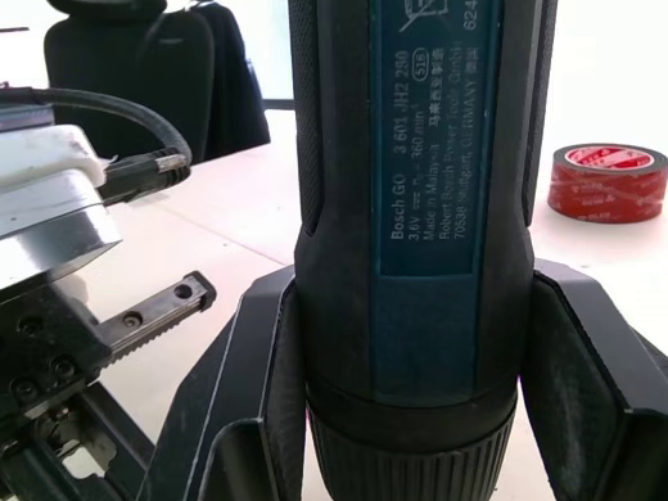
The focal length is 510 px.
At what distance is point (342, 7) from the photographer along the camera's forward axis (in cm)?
6.1

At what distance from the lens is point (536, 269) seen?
0.080 meters

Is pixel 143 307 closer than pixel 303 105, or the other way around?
pixel 303 105

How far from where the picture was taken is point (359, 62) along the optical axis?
6.2cm

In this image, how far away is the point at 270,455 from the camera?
6.1cm

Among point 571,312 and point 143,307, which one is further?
point 143,307

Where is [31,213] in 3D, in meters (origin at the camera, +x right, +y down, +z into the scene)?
(-0.058, -0.007, 0.099)

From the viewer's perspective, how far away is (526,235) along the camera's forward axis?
0.237ft

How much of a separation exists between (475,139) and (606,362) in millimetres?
31

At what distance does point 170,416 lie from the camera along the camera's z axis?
0.201 ft

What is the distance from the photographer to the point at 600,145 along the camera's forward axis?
45.9 centimetres

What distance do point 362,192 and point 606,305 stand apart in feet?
0.123

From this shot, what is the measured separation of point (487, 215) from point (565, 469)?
36 mm

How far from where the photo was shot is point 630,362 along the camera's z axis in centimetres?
6.0

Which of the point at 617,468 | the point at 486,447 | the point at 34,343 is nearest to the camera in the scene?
the point at 617,468

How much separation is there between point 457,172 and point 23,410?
117 mm

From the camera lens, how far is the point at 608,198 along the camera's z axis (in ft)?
1.374

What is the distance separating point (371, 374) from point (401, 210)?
0.025 m

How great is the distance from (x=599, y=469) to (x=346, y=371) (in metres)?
0.036

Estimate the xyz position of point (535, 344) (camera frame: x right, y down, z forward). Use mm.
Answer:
(31, 15, 77)

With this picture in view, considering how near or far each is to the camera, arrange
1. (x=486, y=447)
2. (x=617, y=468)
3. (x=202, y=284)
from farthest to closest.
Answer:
(x=202, y=284) → (x=486, y=447) → (x=617, y=468)

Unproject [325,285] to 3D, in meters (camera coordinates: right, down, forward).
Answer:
(-0.001, 0.005, 0.074)
